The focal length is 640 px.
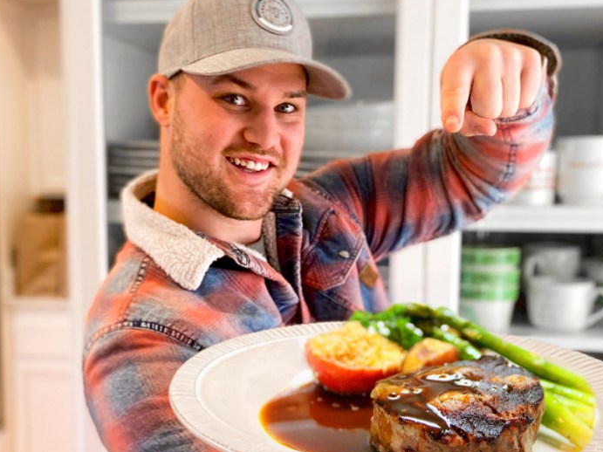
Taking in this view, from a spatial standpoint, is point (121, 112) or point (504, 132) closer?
point (504, 132)

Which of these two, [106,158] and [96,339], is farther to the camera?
[106,158]

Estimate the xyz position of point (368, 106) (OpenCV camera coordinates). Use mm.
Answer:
(118, -209, 1134)

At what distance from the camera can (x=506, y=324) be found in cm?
131

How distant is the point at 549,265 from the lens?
130 centimetres

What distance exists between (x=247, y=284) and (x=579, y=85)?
925 millimetres

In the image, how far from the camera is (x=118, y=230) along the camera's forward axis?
1298 millimetres

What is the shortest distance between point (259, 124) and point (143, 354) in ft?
0.82

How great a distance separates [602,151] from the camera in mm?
1227

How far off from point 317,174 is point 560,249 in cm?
70

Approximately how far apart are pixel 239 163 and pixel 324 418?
265 mm

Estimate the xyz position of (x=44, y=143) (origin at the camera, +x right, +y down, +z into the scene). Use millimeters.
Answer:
(-1061, -340, 2725)

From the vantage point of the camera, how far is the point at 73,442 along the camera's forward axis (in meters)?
1.30

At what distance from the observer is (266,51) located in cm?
63

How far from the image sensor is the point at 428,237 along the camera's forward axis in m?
0.91

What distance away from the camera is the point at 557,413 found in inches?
19.1

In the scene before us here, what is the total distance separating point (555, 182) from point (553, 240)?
0.12 metres

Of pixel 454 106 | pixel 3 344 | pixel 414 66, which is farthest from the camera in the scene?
pixel 3 344

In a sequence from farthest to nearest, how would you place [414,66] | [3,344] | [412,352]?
[3,344]
[414,66]
[412,352]

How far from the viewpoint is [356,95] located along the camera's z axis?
115 cm

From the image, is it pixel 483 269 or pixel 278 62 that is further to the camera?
pixel 483 269

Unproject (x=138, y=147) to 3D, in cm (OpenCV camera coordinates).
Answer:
(-31, -15, 123)

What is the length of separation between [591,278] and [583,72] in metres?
0.42
